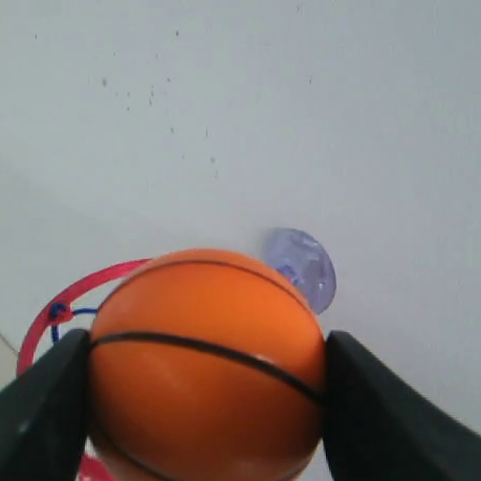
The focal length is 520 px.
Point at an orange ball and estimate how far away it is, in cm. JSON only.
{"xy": [206, 358], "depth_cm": 9.5}
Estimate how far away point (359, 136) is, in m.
0.21
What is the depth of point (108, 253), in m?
0.36
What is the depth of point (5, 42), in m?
0.38
